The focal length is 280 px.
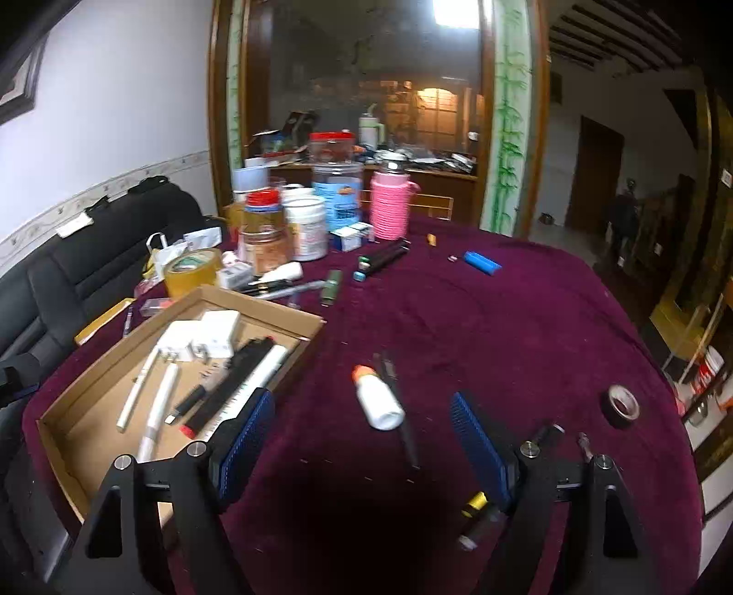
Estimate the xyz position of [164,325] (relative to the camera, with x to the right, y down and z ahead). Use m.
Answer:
(-0.259, 0.032, 0.295)

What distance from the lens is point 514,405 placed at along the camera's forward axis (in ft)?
0.784

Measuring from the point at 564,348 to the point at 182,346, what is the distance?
472mm

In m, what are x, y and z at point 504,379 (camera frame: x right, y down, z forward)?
(0.149, 0.086, 0.270)

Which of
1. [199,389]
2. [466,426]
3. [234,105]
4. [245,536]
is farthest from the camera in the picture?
[234,105]

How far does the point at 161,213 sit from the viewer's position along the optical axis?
1107 millimetres

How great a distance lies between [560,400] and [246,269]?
1.482ft

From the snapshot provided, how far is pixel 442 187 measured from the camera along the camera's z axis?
1170 mm

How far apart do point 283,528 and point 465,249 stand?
0.572 m

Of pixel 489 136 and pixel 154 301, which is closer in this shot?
pixel 154 301

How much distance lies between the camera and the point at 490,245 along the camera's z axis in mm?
603

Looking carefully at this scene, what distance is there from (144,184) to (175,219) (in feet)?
0.977

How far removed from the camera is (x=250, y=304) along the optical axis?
1.044 ft

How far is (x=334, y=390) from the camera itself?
0.839 ft

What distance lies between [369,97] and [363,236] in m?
1.118

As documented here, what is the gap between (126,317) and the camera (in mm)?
334

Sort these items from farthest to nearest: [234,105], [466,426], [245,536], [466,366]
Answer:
[234,105] > [466,366] > [245,536] > [466,426]

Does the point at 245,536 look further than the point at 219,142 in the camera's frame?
No

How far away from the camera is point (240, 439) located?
7.6 cm

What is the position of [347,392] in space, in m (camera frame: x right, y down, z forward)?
(-0.017, 0.089, 0.255)

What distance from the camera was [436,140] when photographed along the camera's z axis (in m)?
1.216

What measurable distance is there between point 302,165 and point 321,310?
45.51 inches

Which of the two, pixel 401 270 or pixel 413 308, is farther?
pixel 401 270
